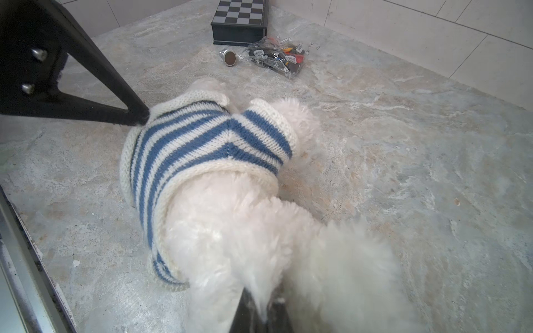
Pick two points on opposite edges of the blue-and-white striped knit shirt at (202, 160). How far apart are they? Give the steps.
Actual size ≈ 12.4 cm
Opposite edges: (140, 223), (263, 100)
Size in pixels = √((263 − 140)² + (223 − 100)²) = 174 px
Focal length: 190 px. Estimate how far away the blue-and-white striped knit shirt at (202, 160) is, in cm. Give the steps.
Depth = focal length × actual size ÷ size in pixels = 190 × 12.4 ÷ 174 = 13.5 cm
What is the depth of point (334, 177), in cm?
27.5
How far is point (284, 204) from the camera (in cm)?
11.2
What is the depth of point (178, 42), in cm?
44.6
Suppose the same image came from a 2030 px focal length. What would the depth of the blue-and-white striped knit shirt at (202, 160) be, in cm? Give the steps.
Depth = focal length × actual size ÷ size in pixels = 2030 × 12.4 ÷ 174 = 144.7 cm
